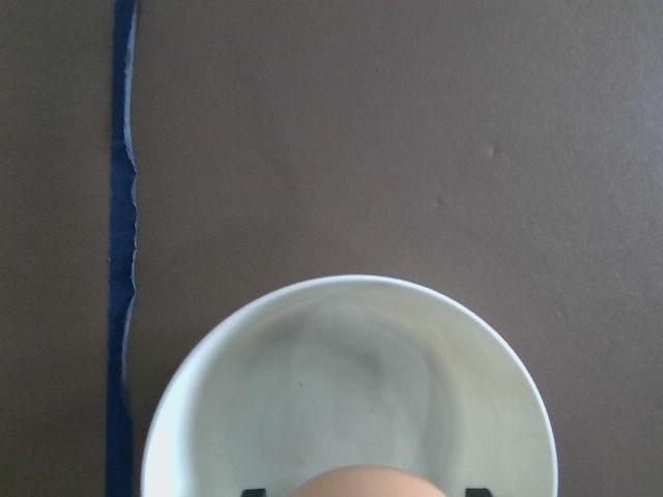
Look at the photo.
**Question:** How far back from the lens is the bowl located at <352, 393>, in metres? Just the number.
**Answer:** 0.179

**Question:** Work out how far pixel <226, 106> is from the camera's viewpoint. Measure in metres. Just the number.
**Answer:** 0.184

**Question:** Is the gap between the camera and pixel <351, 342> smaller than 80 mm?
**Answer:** No

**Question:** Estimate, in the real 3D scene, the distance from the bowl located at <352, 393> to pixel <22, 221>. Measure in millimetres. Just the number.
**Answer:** 138

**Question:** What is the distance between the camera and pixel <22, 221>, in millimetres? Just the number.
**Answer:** 178

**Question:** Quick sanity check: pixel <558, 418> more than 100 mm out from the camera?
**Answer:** Yes

